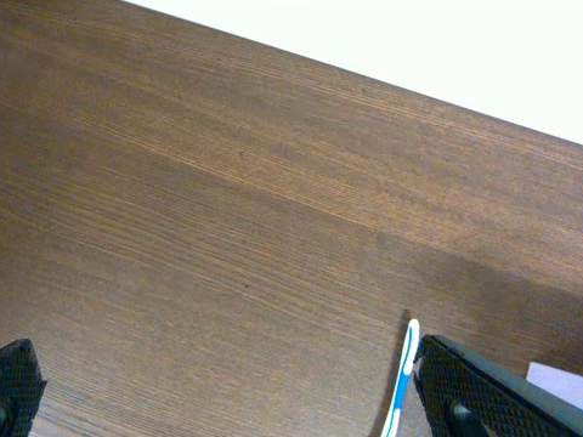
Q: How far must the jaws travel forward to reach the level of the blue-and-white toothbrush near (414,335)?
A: 20.9 cm
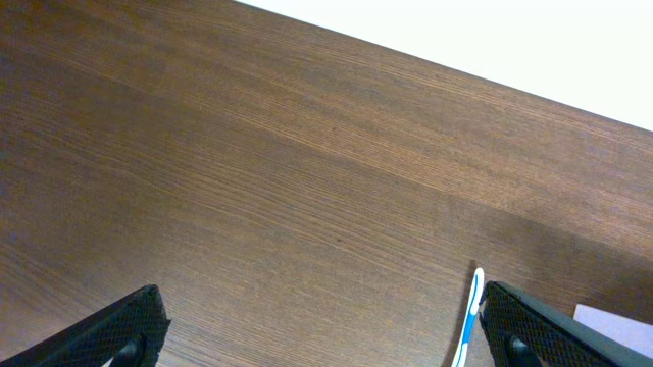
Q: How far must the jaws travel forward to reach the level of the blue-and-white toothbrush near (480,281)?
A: 20.9 cm
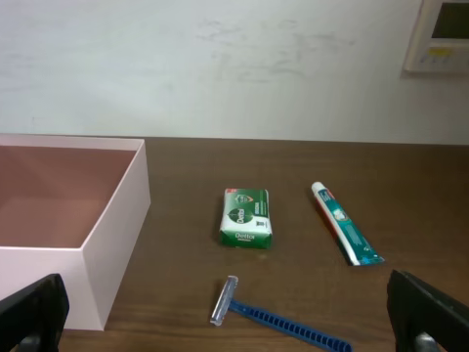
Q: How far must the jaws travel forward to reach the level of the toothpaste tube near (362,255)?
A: 19.9 cm
